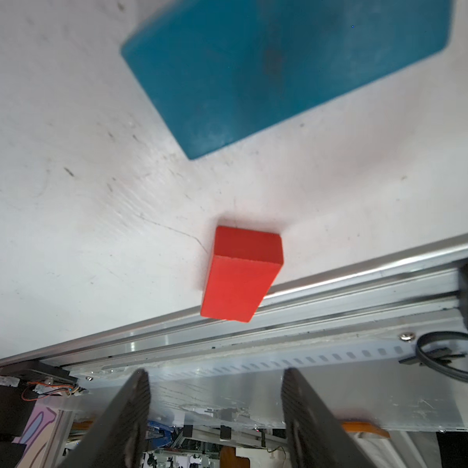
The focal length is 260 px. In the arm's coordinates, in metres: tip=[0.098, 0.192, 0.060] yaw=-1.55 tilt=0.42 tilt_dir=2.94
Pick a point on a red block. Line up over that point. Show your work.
Red block: at (248, 252)
Going straight down, the gripper lands at: (230, 279)
Offset right in the image ≈ 0.006 m
Offset up in the image ≈ 0.016 m
Image right, in the arm's axes = (cos(yaw), sin(yaw)) = (cos(-1.55), sin(-1.55)) = (0.021, -1.000)
Image up, in the arm's axes = (-sin(yaw), cos(yaw)) = (1.000, 0.021)
Move = offset right × image right + offset up × image up = 0.006 × (0.021, -1.000) + 0.016 × (1.000, 0.021) = (0.016, -0.006) m
Target = tip + move = (0.098, 0.192) + (0.016, -0.006) = (0.114, 0.186) m
Distance to move = √(0.016² + (-0.006)²) = 0.017 m
Lined up before moving (within 0.02 m)? 0.017 < 0.02, so yes
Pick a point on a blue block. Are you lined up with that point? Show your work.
Blue block: at (232, 64)
Going straight down, the gripper lands at: (230, 279)
Offset right in the image ≈ -0.002 m
Offset up in the image ≈ 0.084 m
Image right, in the arm's axes = (cos(yaw), sin(yaw)) = (cos(-1.55), sin(-1.55)) = (0.021, -1.000)
Image up, in the arm's axes = (-sin(yaw), cos(yaw)) = (1.000, 0.021)
Move = offset right × image right + offset up × image up = -0.002 × (0.021, -1.000) + 0.084 × (1.000, 0.021) = (0.084, 0.004) m
Target = tip + move = (0.098, 0.192) + (0.084, 0.004) = (0.182, 0.196) m
Distance to move = √(0.084² + 0.004²) = 0.084 m
Lined up (within 0.02 m)? 0.084 ≥ 0.02, so no
